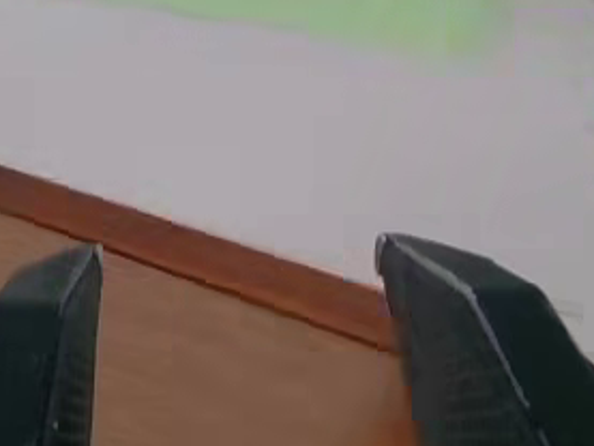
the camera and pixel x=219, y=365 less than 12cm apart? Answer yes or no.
no
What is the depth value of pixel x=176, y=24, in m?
0.389m
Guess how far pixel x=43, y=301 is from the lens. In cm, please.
7.7cm
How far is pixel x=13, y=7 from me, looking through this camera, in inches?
16.0in
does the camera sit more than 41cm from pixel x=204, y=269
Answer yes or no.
no
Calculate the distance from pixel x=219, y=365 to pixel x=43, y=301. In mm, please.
141mm
